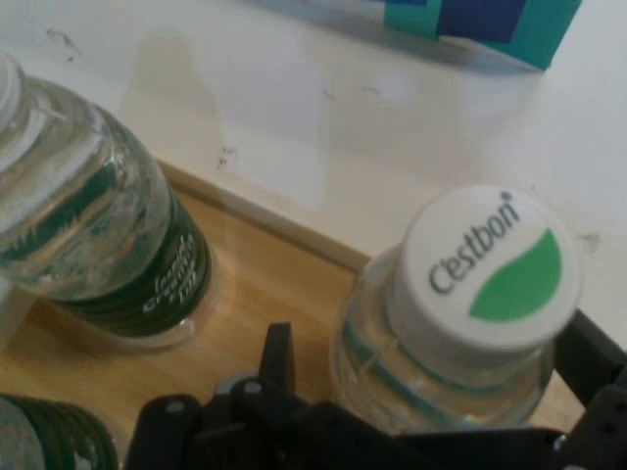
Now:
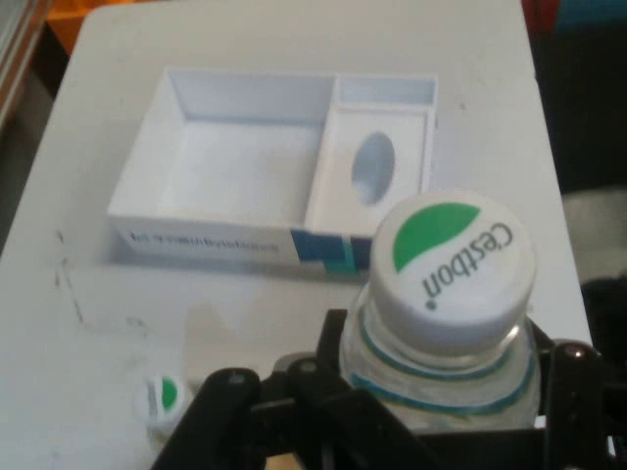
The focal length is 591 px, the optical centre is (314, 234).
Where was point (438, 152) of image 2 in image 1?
out of view
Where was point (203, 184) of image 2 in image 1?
out of view
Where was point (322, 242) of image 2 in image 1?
out of view
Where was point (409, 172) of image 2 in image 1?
out of view
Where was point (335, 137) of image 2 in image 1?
out of view
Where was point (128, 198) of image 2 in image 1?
out of view
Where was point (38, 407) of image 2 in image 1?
out of view
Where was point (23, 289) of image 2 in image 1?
out of view
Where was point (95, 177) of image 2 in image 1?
out of view
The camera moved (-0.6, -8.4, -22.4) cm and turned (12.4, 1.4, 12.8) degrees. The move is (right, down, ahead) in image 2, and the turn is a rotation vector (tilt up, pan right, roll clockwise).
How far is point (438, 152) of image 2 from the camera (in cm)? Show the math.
Match in image 1: out of view, so can't triangulate
Depth by eye ≈ 65.4 cm
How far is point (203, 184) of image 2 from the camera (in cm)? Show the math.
Match in image 1: out of view, so can't triangulate
Depth by eye ≈ 66.3 cm
